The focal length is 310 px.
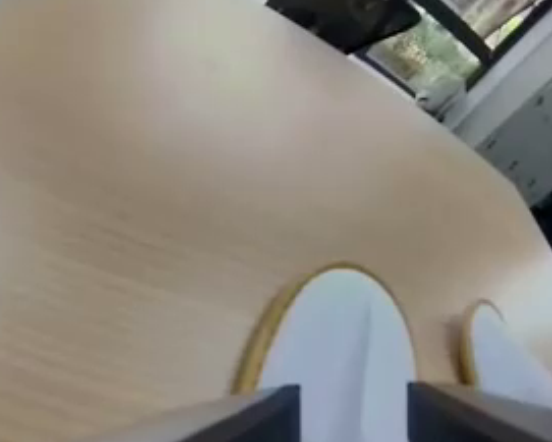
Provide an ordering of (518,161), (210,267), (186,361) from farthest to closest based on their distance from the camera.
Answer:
(518,161)
(210,267)
(186,361)

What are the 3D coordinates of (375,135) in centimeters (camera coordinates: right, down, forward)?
(12.0, -10.7, 35.5)

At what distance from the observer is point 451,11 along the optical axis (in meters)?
1.812

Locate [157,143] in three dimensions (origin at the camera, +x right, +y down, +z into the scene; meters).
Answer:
(-0.071, -0.046, 0.181)

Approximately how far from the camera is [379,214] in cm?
24.7

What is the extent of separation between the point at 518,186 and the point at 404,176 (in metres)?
2.333

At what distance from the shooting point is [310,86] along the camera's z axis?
0.351 m

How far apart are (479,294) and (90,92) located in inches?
13.97

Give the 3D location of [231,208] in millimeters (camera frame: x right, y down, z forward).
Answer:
(-26, -7, 176)

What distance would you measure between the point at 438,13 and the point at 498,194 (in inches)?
85.60

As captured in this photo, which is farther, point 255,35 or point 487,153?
point 487,153

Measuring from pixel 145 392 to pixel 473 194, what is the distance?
49.7 cm

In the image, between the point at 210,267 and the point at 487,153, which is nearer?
the point at 210,267

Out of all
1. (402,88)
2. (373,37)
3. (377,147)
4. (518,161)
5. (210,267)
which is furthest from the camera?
(402,88)

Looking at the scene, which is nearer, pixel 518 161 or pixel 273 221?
pixel 273 221

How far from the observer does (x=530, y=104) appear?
1485 mm

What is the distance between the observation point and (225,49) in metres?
0.304

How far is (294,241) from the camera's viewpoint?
0.182 m

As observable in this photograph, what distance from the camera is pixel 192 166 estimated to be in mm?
183

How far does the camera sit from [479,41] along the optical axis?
1890 mm

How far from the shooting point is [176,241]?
0.479 feet

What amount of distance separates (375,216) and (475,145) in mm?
2093

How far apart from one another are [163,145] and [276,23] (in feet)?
1.324
